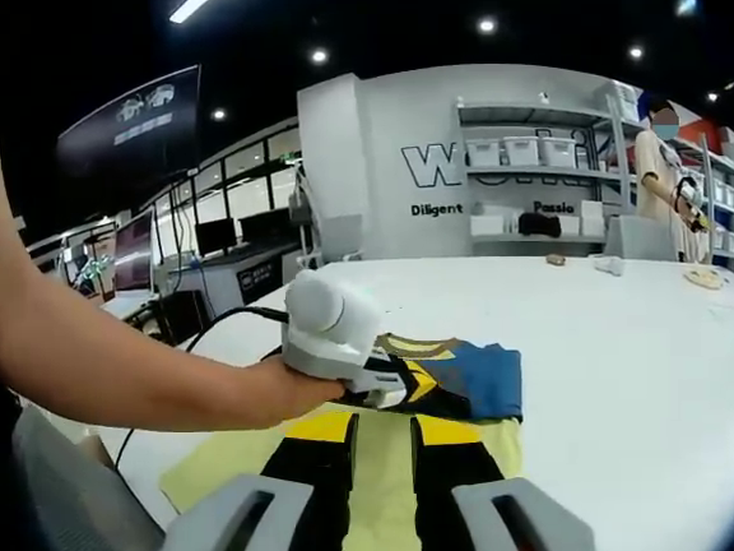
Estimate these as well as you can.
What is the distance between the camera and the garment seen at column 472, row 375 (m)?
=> 0.3 m
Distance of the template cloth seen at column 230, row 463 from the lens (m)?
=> 0.2 m
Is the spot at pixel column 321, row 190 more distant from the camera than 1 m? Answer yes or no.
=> Yes
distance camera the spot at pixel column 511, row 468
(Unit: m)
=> 0.2 m
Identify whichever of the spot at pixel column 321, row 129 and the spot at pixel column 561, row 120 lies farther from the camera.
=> The spot at pixel column 321, row 129
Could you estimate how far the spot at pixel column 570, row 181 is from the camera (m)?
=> 2.0 m
